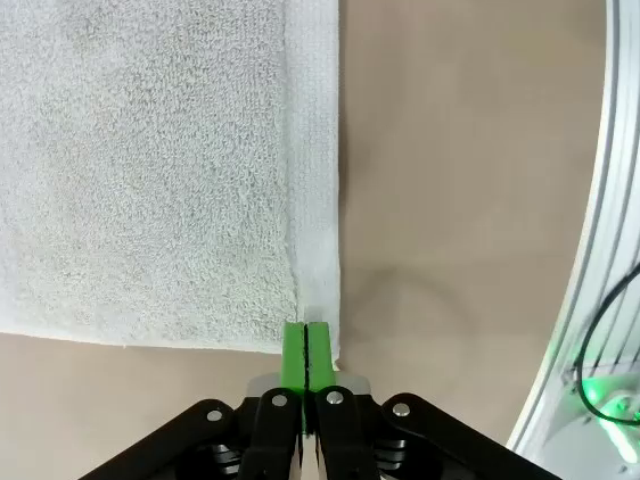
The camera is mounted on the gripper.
(1) How far away does pixel 22,242 sit from the point where this was shot, in cm? A rough figure will do. Don't use digits.
Solution: sixteen centimetres
(2) closer one? pixel 561,114 / pixel 525,454
Solution: pixel 561,114
(3) Estimate, in the real 3D scene, the distance from pixel 353,174 to pixel 205,196. Measure in cm. A rough figure will do. Don't use digits.
Solution: five centimetres
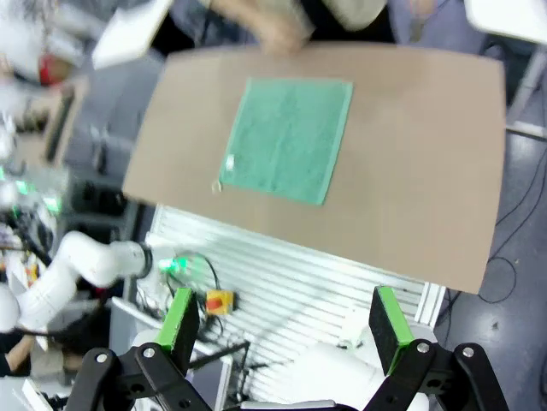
(4) How far away does pixel 536,192 sit from the point where this was shot, in cm? A rough figure will do. Don't use digits.
Solution: one hundred sixteen centimetres
(5) closer one? pixel 398,163 / pixel 164,181
Solution: pixel 398,163
(6) Estimate, in the real 3D scene, the distance from pixel 536,192 to pixel 509,209. Measure in cm. A rough figure will do. Don't use digits.
Solution: nineteen centimetres
